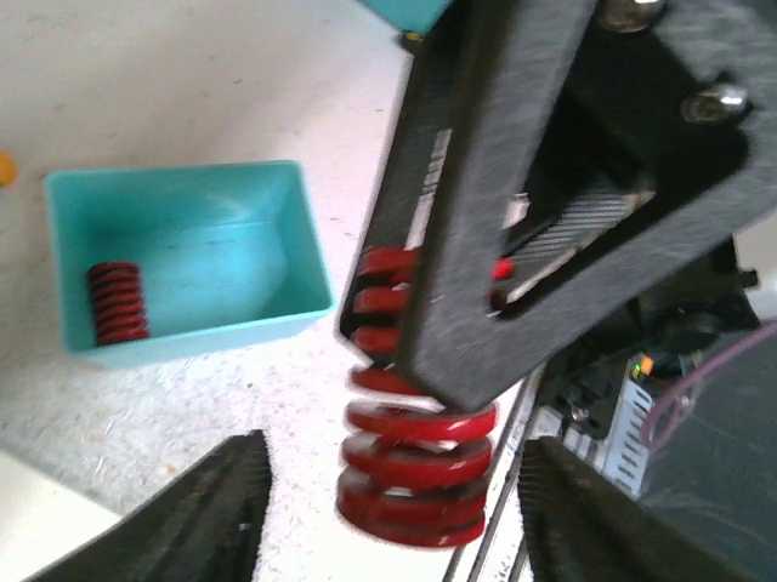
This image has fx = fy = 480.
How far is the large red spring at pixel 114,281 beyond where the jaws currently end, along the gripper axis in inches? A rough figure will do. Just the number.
8

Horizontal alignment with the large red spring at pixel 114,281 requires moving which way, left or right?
left

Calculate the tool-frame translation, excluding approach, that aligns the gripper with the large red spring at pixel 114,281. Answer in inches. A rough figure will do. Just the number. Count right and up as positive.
-7, -2

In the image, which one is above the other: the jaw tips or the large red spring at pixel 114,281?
the large red spring at pixel 114,281

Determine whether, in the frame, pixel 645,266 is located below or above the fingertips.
above

